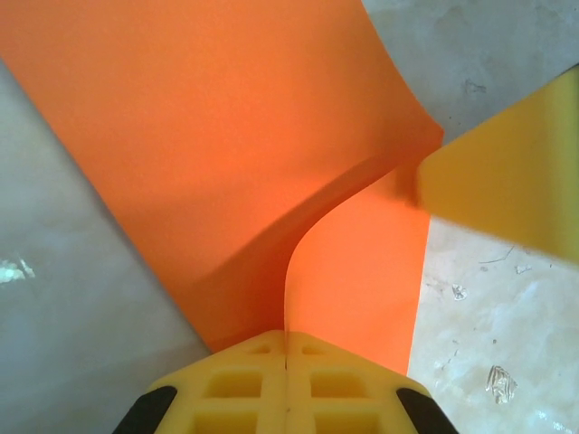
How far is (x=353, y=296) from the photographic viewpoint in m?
0.107

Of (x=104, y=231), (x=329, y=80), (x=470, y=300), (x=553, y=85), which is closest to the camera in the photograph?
(x=553, y=85)

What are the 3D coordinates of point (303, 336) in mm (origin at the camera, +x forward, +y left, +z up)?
(86, -5, -28)

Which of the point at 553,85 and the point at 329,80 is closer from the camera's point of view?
the point at 553,85

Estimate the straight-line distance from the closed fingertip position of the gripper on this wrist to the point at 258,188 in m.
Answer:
0.043

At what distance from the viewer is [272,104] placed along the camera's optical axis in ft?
0.322

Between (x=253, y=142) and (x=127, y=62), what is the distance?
35mm

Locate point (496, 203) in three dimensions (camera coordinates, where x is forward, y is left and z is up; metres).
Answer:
(0.071, -0.043, 0.003)

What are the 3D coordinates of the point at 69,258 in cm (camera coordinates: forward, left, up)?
(7.6, 4.6, -0.8)

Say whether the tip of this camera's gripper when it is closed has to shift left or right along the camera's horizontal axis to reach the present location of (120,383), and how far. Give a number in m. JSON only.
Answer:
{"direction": "left", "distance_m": 0.038}

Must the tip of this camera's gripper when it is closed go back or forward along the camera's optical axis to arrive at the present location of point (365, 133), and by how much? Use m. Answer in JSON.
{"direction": "forward", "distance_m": 0.019}

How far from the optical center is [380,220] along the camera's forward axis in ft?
0.369

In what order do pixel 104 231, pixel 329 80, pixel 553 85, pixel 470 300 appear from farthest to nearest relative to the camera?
pixel 470 300 → pixel 329 80 → pixel 104 231 → pixel 553 85

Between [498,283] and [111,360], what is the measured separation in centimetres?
13.8

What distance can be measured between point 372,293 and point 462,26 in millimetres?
109

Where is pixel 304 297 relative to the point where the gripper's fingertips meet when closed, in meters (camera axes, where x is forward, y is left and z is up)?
(0.006, -0.005, 0.013)

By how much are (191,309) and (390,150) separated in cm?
7.9

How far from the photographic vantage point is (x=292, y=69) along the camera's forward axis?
3.99 inches

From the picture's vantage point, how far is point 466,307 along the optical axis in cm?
13.1

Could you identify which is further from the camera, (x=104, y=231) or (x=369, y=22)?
(x=369, y=22)

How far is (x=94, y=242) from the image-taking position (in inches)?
3.09

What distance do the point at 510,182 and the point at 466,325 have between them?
0.272 feet

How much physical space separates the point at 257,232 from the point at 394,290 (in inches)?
2.00

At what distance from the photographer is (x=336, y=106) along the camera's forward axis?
108 millimetres

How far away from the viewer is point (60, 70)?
0.247 feet

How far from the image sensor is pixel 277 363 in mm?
72

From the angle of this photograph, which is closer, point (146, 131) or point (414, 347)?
point (146, 131)
